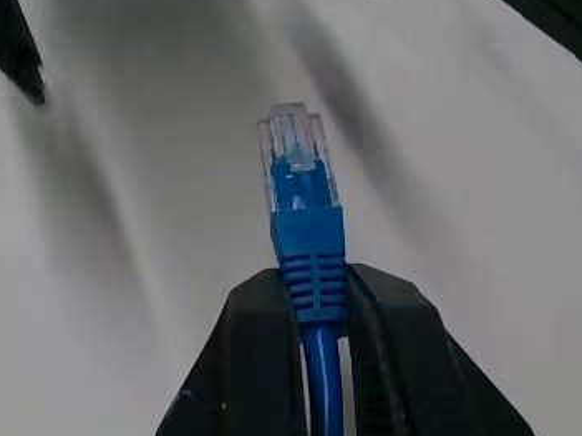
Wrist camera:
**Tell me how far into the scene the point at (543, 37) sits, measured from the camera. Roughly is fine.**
Approx. 0.24 m

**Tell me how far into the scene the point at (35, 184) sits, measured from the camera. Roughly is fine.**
Approx. 0.18 m

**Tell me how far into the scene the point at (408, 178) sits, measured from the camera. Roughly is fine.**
Approx. 0.19 m

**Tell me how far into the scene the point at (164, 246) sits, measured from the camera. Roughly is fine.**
Approx. 0.17 m

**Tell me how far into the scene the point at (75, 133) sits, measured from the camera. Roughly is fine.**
Approx. 0.19 m

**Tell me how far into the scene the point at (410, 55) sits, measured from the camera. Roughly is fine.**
Approx. 0.22 m

